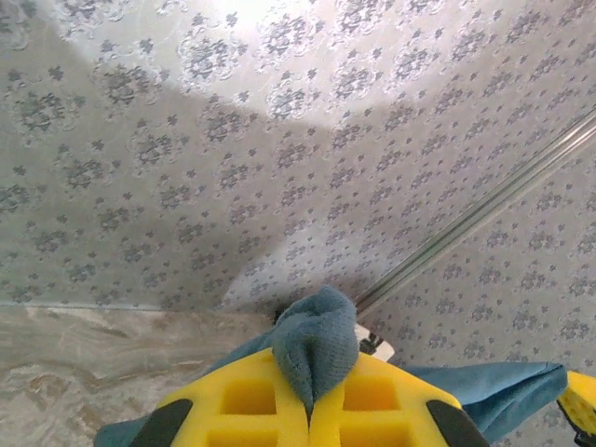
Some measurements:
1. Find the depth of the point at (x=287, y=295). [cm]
87.0 centimetres
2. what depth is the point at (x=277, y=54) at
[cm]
40.4 centimetres
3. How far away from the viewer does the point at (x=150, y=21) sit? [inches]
13.2 inches
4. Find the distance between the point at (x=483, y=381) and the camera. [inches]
13.2 inches
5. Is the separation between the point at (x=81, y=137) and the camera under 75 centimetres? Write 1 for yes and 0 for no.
1
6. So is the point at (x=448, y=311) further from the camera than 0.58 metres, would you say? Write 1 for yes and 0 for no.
1
